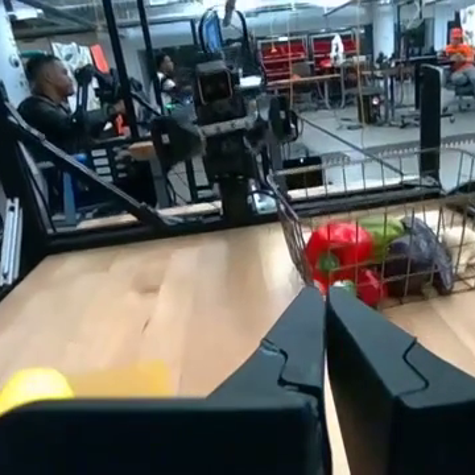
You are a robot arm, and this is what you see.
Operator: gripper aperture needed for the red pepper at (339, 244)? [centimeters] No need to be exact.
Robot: 8 cm.
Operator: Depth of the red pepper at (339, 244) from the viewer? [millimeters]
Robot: 489 mm.
